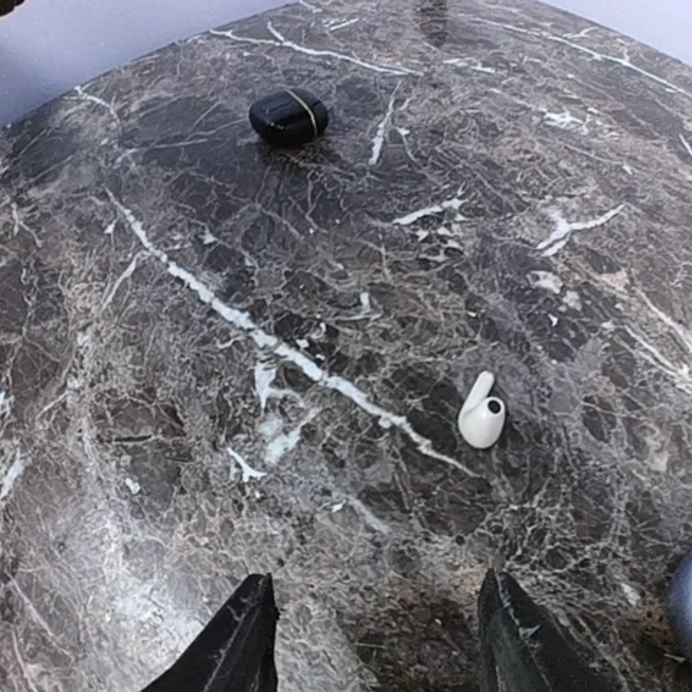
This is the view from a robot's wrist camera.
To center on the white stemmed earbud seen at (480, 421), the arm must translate right.
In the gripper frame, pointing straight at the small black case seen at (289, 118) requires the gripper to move up.
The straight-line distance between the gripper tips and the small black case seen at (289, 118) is 27 cm.
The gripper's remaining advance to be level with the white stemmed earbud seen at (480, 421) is 7 cm.
